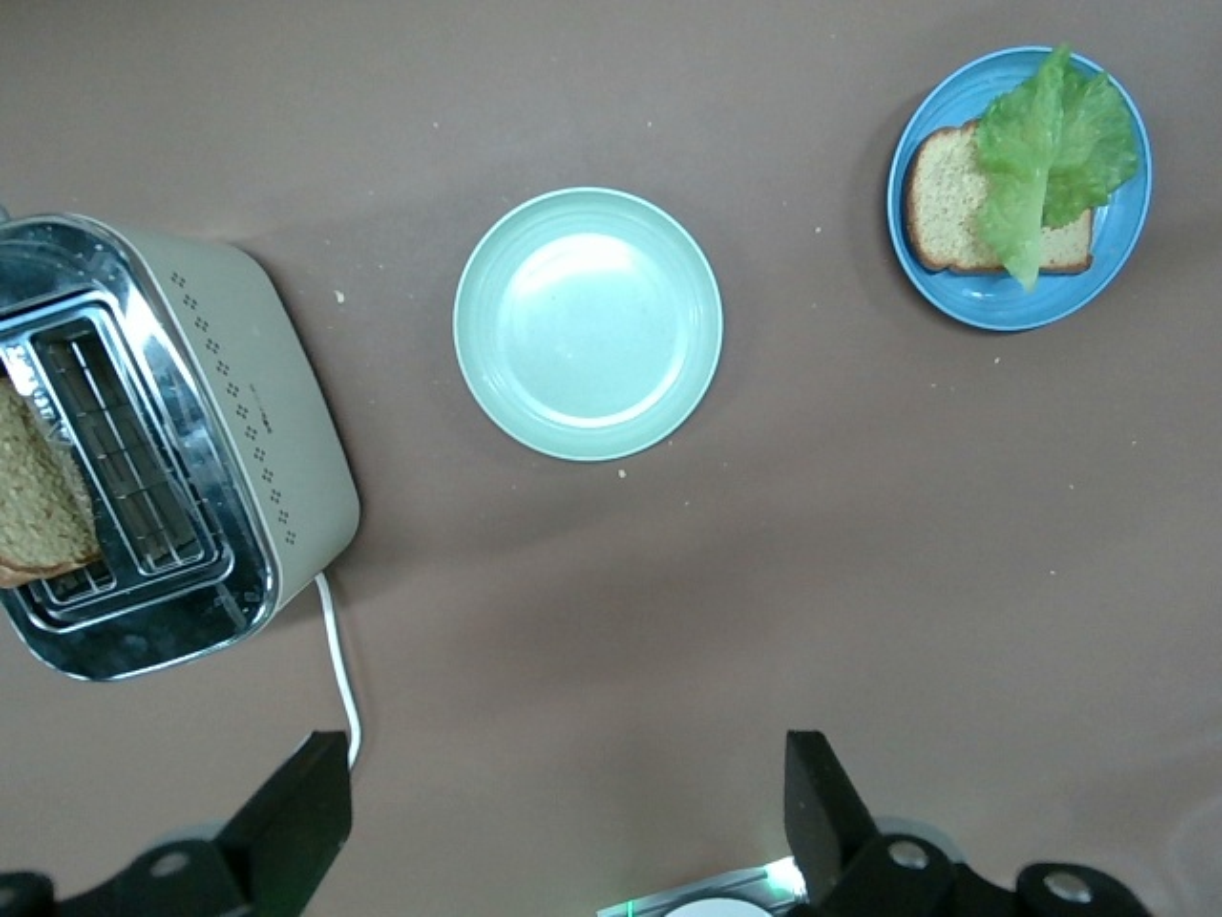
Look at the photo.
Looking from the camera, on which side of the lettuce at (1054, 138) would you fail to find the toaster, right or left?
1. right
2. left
1
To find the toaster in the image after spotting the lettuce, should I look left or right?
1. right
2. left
2
